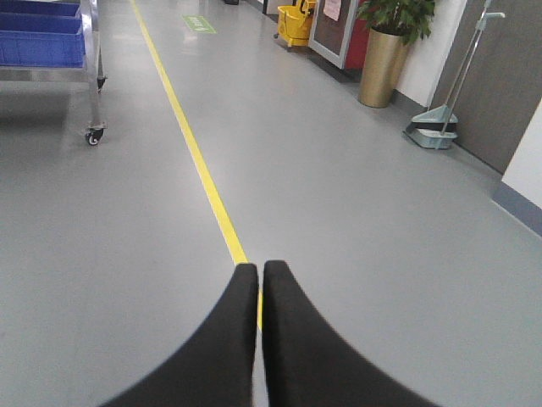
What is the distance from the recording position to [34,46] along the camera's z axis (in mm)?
1946

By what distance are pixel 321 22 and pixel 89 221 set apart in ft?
9.551

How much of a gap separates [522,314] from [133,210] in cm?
154.9

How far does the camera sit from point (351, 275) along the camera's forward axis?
1.589 m

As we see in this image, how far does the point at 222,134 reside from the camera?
8.118ft

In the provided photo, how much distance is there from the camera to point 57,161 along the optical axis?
202.0 cm

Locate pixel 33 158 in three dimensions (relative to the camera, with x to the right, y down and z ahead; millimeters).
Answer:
(-1090, -127, 2019)

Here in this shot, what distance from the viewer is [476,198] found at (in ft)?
7.210

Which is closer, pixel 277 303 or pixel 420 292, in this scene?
pixel 277 303

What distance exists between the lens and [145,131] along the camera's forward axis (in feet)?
7.835

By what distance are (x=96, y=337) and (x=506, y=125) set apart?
2320 millimetres

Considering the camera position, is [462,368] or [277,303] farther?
[462,368]

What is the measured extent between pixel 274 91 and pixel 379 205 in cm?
149.9

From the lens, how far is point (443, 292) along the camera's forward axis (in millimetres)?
1572

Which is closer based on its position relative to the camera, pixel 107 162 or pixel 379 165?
pixel 107 162

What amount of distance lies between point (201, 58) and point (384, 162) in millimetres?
2008

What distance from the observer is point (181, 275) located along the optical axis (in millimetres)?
1485

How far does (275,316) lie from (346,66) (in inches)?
145.05

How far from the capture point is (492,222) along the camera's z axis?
2030 millimetres

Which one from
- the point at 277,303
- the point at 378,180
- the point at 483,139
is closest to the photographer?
the point at 277,303

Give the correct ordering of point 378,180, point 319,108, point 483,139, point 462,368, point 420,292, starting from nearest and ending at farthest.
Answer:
1. point 462,368
2. point 420,292
3. point 378,180
4. point 483,139
5. point 319,108

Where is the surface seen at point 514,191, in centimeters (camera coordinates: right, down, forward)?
(125.1, 3.2, 208.4)

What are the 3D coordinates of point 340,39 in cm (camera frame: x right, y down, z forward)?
(66.7, -121.8, 352.3)
